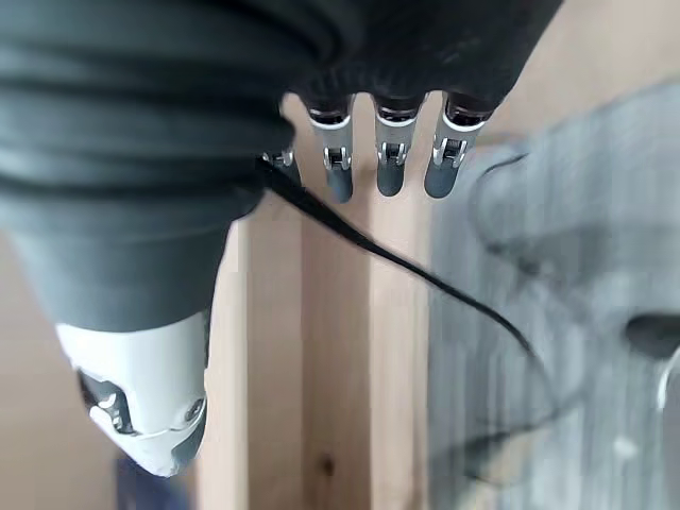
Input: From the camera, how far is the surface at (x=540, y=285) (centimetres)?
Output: approx. 59.4 centimetres
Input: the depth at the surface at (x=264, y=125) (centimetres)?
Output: approx. 5.9 centimetres
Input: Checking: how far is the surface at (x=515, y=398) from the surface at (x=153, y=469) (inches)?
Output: approx. 27.6 inches
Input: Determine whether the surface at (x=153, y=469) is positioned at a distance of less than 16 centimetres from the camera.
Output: yes
